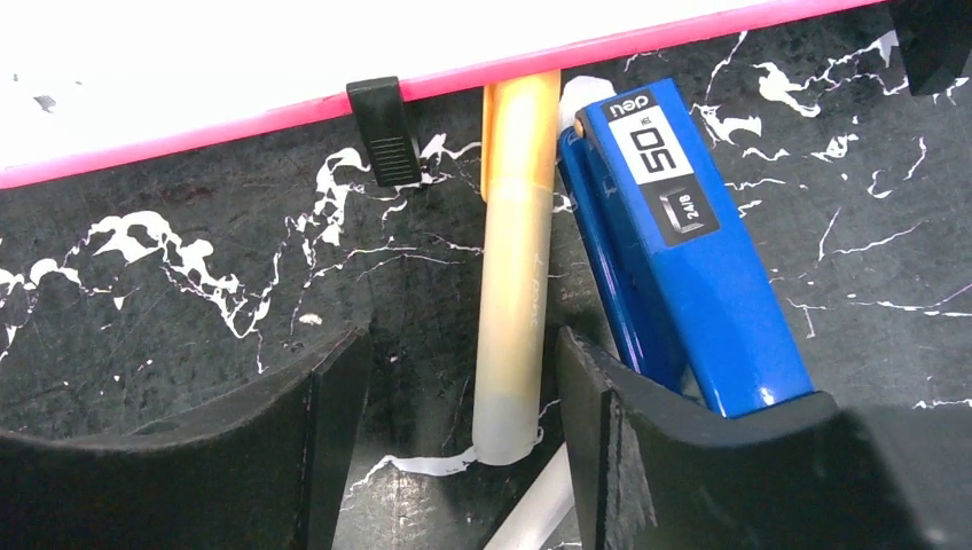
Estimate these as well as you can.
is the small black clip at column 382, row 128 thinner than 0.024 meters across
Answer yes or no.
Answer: yes
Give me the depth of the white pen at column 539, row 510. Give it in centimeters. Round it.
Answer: about 15 centimeters
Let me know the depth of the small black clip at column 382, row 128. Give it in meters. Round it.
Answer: about 0.13 meters
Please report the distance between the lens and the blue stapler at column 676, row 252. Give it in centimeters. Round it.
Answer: about 11 centimeters
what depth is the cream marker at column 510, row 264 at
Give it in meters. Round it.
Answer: about 0.14 meters
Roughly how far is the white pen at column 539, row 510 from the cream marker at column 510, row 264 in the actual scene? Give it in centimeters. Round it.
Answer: about 8 centimeters
